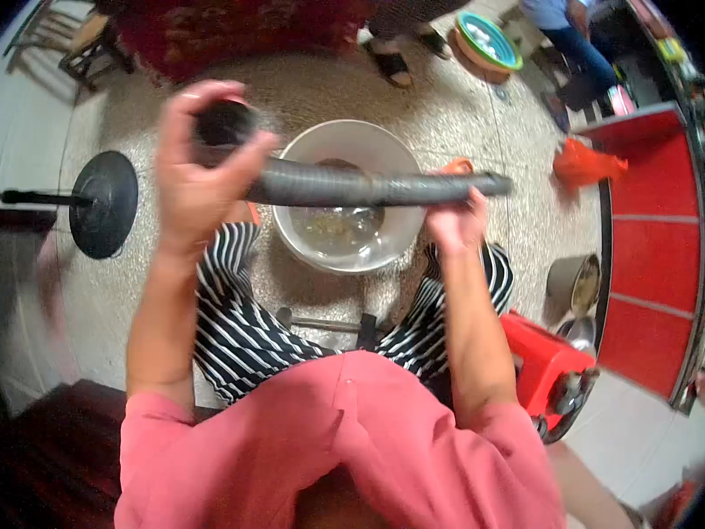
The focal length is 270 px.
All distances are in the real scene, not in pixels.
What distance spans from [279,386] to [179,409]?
0.394ft

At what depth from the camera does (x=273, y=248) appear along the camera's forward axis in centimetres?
80.2

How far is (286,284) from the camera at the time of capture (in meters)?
0.812

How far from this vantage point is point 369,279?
851mm

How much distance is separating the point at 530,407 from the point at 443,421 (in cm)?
42.4

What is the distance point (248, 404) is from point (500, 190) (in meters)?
0.447

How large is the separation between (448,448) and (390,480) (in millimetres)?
64

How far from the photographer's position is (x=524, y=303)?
0.969 m

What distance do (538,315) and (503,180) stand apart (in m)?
0.921

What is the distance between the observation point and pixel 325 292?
2.735 ft

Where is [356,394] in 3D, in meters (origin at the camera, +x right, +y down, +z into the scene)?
(0.006, 0.144, 0.276)

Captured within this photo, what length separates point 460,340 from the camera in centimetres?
33.5

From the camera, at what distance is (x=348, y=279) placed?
0.843m

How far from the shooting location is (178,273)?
7.12 inches

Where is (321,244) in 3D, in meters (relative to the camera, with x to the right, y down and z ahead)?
(-0.079, -0.051, 0.704)

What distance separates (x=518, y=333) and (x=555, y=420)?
26.5 centimetres

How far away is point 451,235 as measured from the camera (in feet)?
1.212

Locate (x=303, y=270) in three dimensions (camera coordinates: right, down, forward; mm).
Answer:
(-150, 16, 817)
